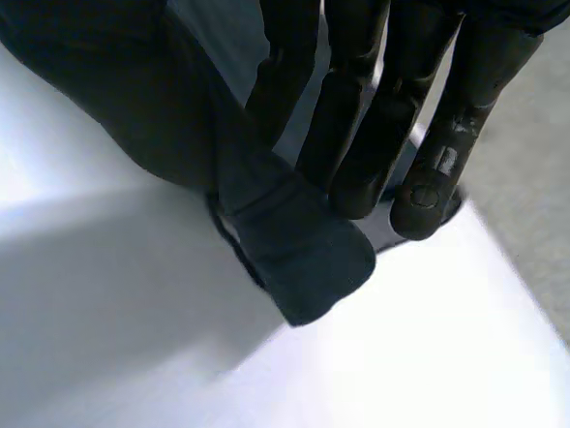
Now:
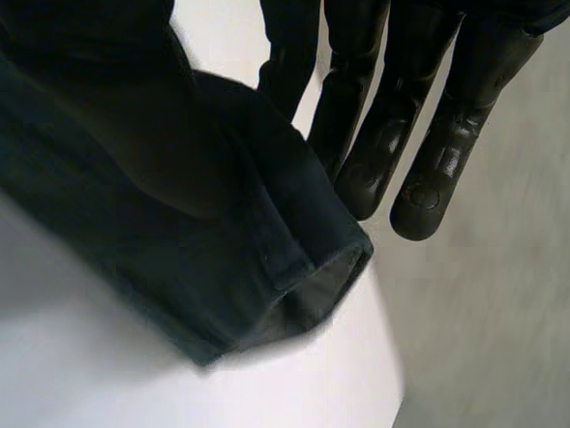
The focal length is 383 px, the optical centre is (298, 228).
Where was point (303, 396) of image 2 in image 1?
out of view
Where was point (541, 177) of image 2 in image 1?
out of view
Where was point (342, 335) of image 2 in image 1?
[527, 373]
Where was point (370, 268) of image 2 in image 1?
[517, 280]
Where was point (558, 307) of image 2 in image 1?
out of view
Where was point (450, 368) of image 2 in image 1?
out of view
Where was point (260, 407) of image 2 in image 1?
out of view
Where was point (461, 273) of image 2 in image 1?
out of view
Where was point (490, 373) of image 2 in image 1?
out of view
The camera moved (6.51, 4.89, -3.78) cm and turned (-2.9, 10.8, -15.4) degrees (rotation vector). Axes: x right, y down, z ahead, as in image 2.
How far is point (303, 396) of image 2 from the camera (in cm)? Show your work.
Same point in image 1: out of view, so can't triangulate
Depth ≈ 39.1 cm
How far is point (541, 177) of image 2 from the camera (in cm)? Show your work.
Same point in image 1: out of view, so can't triangulate
Depth ≈ 54.7 cm
